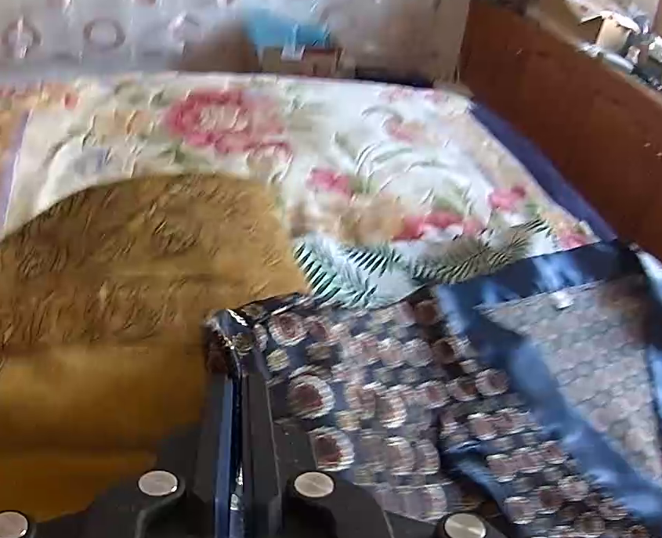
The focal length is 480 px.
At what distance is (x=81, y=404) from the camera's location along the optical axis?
0.14 meters

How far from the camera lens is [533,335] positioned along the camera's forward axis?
278mm

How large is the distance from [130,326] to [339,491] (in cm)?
12.2

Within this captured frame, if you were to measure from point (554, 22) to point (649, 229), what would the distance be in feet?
2.74

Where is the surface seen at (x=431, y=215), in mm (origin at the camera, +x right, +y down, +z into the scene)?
(181, -94, 851)

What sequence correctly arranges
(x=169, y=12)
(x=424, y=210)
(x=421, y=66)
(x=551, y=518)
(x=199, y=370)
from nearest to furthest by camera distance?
(x=199, y=370) → (x=551, y=518) → (x=424, y=210) → (x=169, y=12) → (x=421, y=66)

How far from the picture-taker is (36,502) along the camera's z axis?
112mm

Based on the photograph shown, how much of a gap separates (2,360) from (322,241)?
56.0 centimetres

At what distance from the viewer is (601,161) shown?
1452 mm

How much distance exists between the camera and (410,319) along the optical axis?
25.1 cm

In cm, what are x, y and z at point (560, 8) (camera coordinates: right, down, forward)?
(90.5, -94.5, 147.0)

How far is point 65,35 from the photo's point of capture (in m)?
1.44

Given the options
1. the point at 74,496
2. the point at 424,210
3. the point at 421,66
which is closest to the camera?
the point at 74,496

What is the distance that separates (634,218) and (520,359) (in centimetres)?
142.5

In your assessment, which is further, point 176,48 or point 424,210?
point 176,48

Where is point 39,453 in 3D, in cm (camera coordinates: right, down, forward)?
(-8.9, 6.0, 12.4)

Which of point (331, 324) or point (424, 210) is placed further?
point (424, 210)

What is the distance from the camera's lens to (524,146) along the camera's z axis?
1226mm

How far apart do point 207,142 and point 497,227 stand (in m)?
0.58

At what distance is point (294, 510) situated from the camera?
0.07m

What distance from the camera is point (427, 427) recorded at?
203mm
